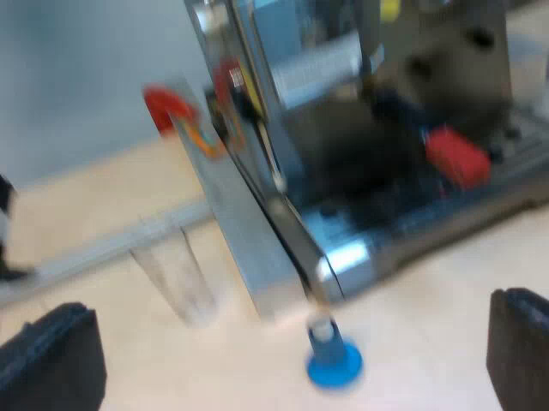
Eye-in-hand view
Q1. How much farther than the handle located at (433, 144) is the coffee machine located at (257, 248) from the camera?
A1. 161 mm

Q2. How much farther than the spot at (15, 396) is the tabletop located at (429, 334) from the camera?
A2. 384 mm

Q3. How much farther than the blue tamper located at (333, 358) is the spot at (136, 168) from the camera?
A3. 374 mm

